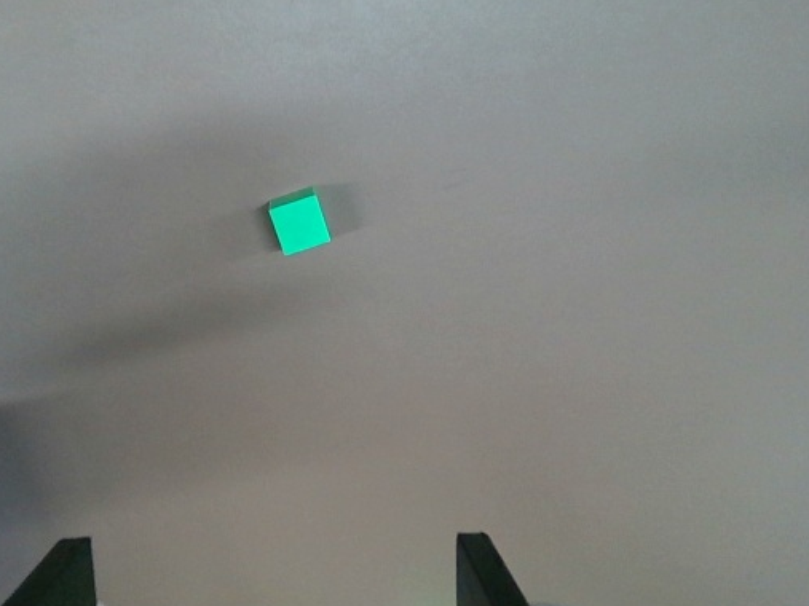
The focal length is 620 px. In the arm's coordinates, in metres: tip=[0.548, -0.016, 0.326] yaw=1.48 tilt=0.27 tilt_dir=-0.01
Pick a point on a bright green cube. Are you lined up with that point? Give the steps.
Bright green cube: at (297, 214)
Going straight down, the gripper lands at: (285, 248)
Gap right in the image ≈ 0.009 m
Gap up in the image ≈ 0.024 m
Image right, in the arm's axes = (cos(yaw), sin(yaw)) = (cos(1.48), sin(1.48)) = (0.091, 0.996)
Image up, in the arm's axes = (-sin(yaw), cos(yaw)) = (-0.996, 0.091)
Move = gap right × image right + gap up × image up = 0.009 × (0.091, 0.996) + 0.024 × (-0.996, 0.091) = (-0.023, 0.011) m
New position = tip + move = (0.548, -0.016) + (-0.023, 0.011) = (0.525, -0.005) m
Distance to move = √((-0.023)² + 0.011²) = 0.025 m
Lined up (within 0.02 m)? 0.025 ≥ 0.02, so no
